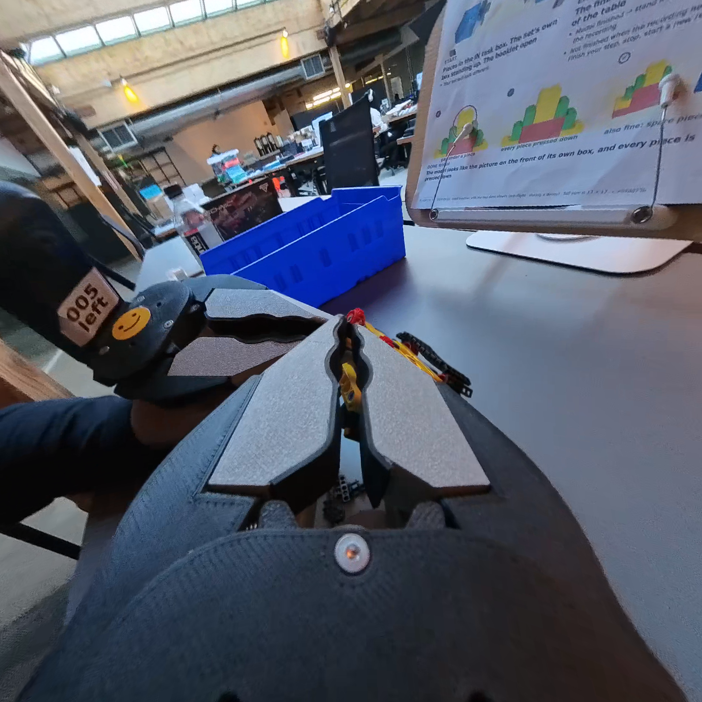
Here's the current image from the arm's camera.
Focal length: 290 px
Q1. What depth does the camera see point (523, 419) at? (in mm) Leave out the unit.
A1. 205

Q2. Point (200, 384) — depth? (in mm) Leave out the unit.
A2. 152

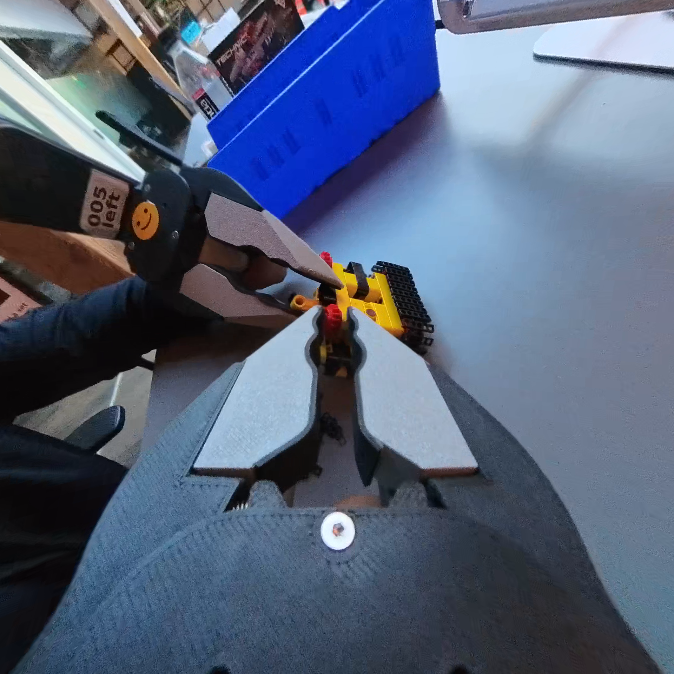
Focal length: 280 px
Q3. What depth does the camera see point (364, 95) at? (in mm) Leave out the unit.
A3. 310

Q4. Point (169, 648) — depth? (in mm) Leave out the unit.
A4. 38

